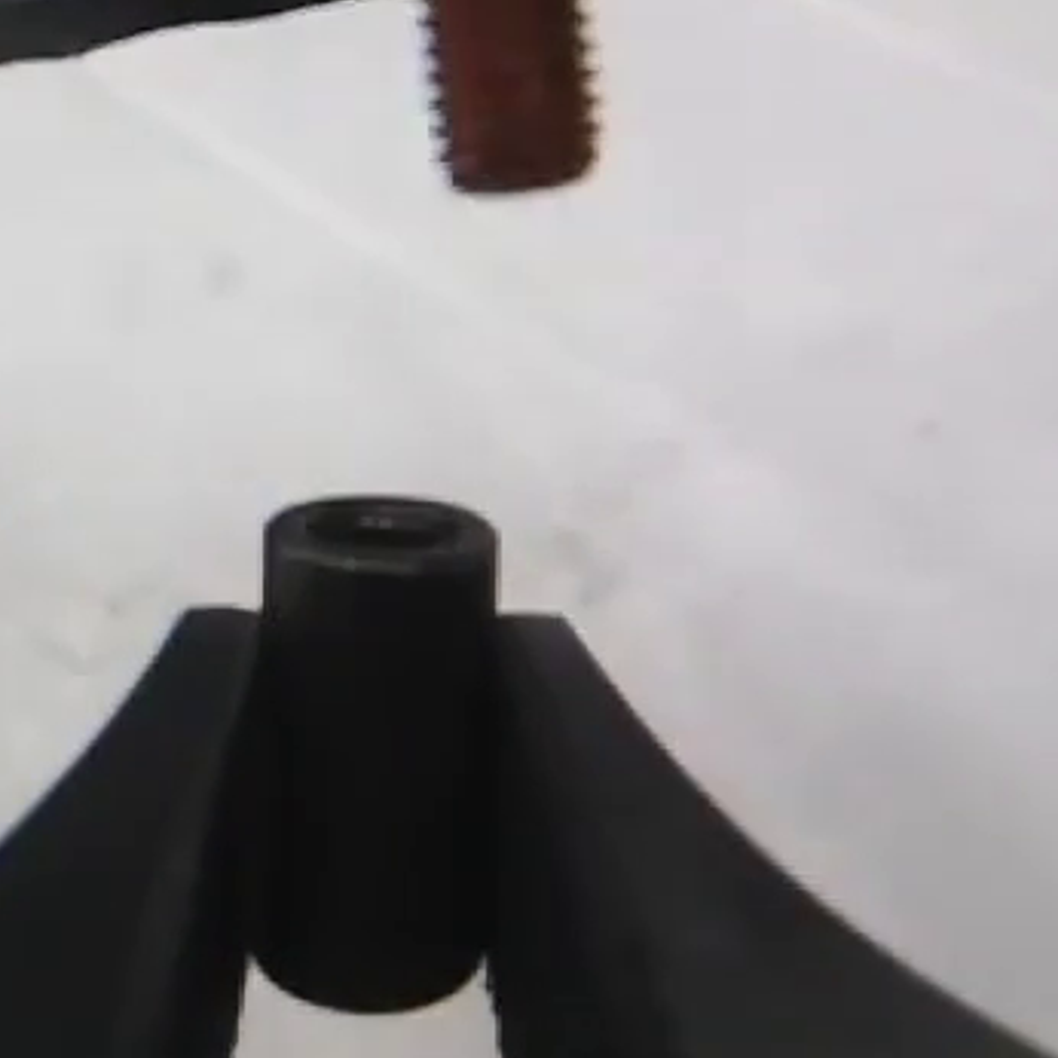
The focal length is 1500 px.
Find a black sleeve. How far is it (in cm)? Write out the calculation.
Location: (377, 796)
Endpoints: (371, 496), (371, 1013)
Size in the image = 1013 - 496 = 517 px
Actual size ≈ 3.6 cm
Depth = focal length · actual size / size in the image = 1500 · 3.6 / 517 = 10.4 cm
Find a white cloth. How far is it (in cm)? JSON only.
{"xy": [906, 444], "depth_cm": 46.0}
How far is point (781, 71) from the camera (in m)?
0.705
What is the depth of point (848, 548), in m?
0.413
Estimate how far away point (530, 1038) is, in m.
0.095
